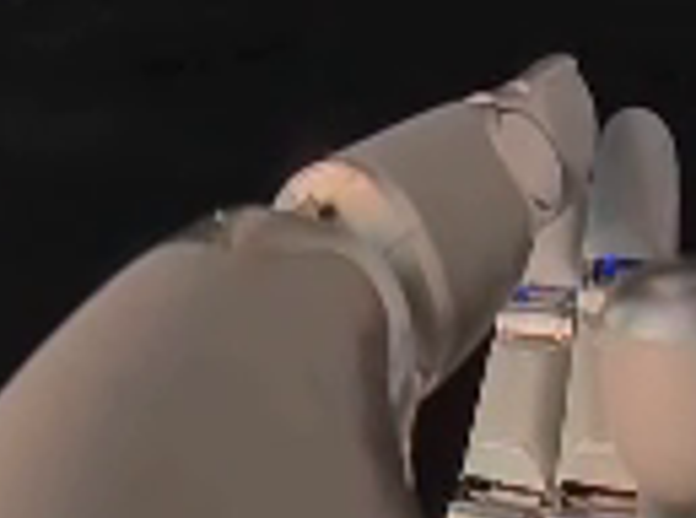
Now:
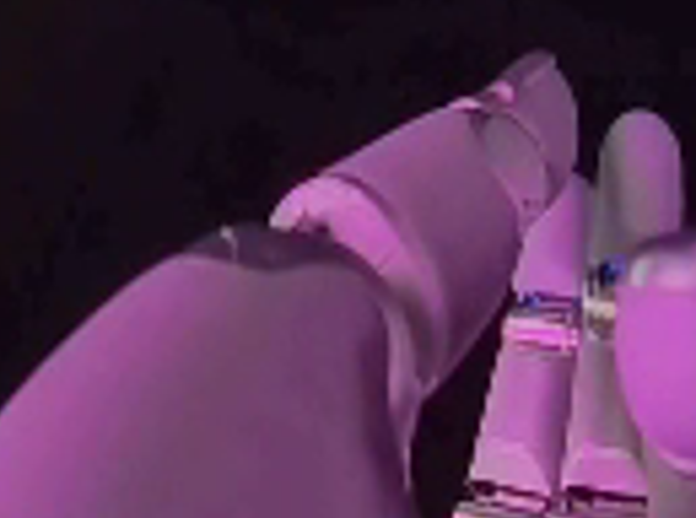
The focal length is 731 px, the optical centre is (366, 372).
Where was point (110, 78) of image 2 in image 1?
[82, 197]
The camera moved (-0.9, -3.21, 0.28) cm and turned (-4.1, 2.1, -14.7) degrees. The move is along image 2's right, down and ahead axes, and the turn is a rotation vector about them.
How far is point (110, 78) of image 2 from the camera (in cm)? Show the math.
In image 1: (82, 197)
Lens distortion: too large to triangulate
Depth ≈ 70.3 cm
